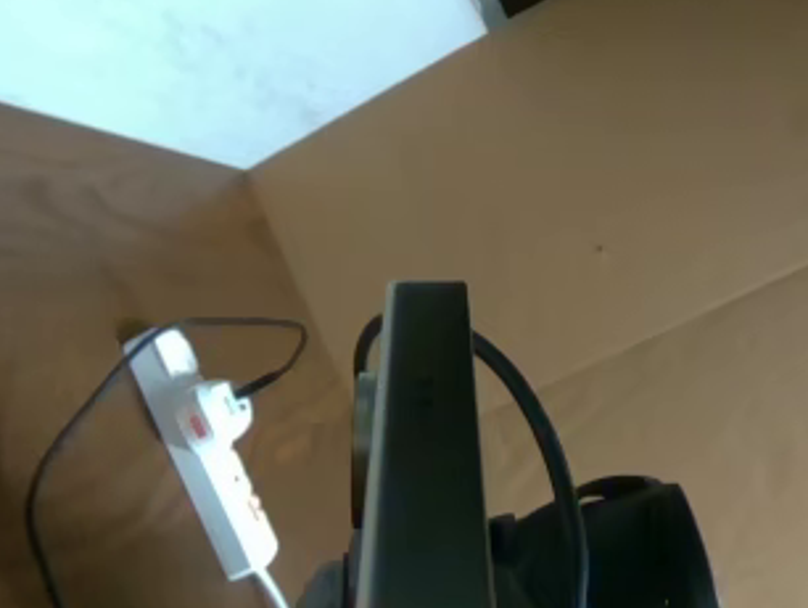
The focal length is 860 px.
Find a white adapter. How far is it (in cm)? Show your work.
Position in the image: (202, 416)
Edge pixels: (164, 332), (271, 561)
Size in the image = sqrt((271 - 164)^2 + (561 - 332)^2) = 253 px
Physical size ≈ 20.4 cm
Depth = focal length * physical size / size in the image = 860 * 20.4 / 253 = 69.3 cm
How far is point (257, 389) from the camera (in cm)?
82.6
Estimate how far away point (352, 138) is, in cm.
107.2
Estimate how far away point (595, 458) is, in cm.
99.9
